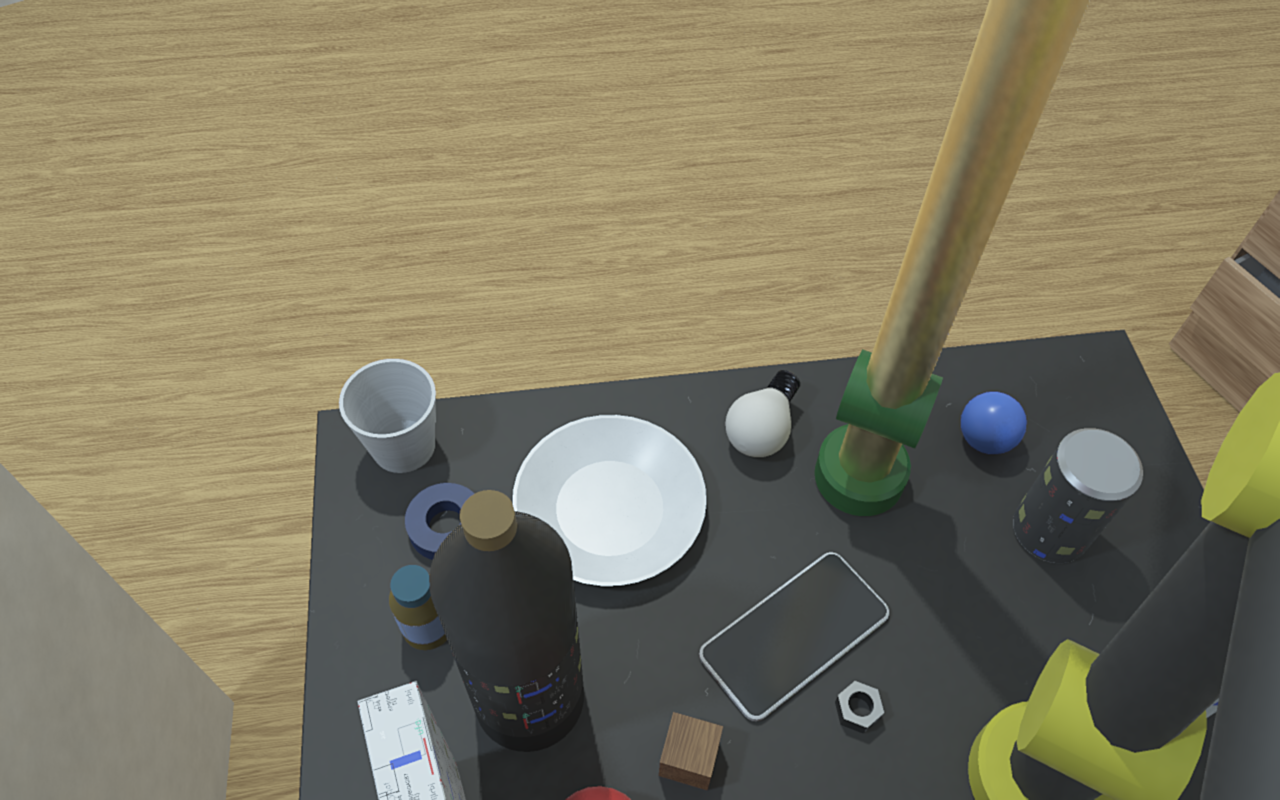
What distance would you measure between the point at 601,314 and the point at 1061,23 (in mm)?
1550

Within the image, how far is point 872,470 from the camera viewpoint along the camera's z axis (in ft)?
2.92

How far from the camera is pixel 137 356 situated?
197.0 centimetres

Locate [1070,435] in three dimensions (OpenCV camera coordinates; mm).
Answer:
(346, 29, 834)

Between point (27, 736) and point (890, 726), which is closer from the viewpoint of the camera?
point (890, 726)

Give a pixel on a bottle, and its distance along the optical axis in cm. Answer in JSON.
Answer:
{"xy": [511, 621], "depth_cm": 60.9}

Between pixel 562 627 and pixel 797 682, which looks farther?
pixel 797 682

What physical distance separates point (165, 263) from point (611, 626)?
1618mm

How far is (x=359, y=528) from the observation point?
2.994 ft

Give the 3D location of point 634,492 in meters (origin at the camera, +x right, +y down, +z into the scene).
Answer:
(-0.005, 0.083, 0.932)

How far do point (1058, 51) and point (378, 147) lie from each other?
1.97m

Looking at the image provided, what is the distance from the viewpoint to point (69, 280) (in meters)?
2.07

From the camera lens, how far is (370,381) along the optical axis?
92.3 centimetres

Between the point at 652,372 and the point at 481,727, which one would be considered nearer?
the point at 481,727

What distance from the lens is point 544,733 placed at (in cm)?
77.7

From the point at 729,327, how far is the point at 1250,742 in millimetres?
1620

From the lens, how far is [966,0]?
2.62m

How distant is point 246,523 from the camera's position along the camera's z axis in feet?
5.83

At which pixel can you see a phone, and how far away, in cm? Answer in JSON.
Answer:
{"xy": [793, 635], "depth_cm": 85.4}
